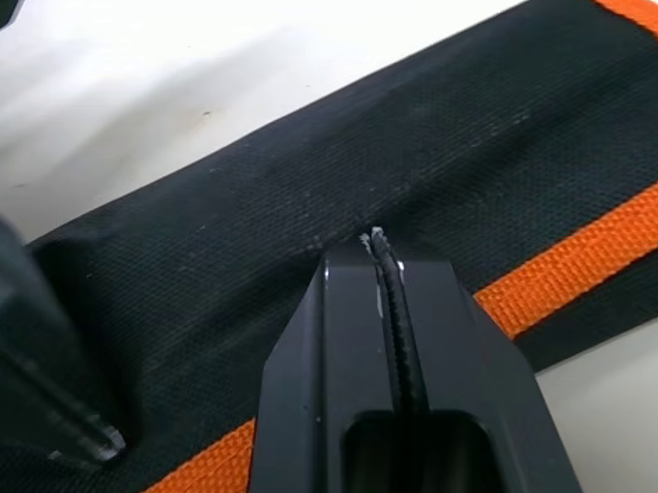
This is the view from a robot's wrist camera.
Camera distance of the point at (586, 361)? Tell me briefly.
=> That's 3.9 inches.
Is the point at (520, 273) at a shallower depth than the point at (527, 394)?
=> no
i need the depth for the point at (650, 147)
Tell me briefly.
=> Estimated at 4.3 inches.
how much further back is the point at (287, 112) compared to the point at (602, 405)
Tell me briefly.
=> By about 1.5 inches.
